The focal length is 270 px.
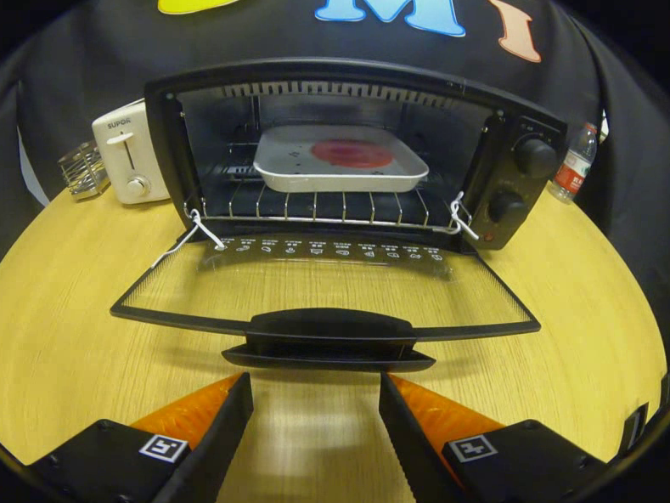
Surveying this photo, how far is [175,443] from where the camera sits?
0.183 feet

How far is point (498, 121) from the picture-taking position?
6.57 inches

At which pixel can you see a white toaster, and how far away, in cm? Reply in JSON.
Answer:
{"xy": [130, 153], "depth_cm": 23.6}

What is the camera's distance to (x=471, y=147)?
0.205m

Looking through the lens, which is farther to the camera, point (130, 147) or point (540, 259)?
point (540, 259)

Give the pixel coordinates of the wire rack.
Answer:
[316, 206]

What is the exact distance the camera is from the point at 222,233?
0.237 meters

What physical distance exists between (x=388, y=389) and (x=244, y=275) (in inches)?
6.04

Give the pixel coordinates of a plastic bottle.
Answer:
(573, 163)

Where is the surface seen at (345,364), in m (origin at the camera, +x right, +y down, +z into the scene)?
(0.006, 0.065, 0.127)

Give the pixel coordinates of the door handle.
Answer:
(329,330)

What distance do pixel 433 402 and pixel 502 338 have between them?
136 millimetres

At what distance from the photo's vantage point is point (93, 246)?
22.3 centimetres

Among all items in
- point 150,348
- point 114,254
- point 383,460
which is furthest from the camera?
point 114,254

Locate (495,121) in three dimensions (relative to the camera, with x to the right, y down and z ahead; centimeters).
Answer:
(13.1, -12.3, 16.8)

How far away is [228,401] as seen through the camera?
101 millimetres

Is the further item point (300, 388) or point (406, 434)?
point (300, 388)

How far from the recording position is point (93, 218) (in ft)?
0.865

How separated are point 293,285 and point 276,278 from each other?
0.016m

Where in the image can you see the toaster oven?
(358, 150)

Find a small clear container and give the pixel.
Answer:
(83, 172)

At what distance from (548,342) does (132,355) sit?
36.1 centimetres

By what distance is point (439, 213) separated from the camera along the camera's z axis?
240mm
